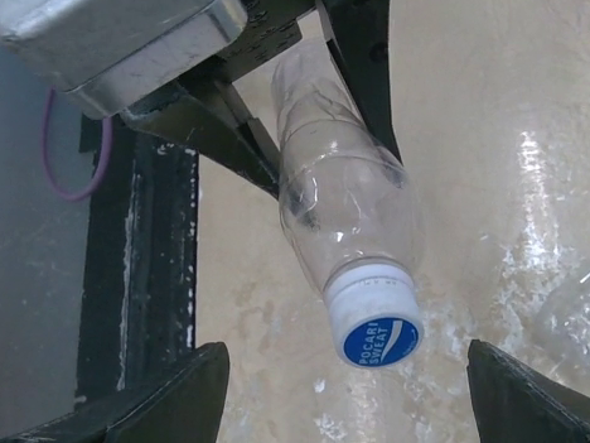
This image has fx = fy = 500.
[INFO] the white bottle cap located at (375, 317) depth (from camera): 153 mm
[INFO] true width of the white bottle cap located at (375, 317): 28 mm
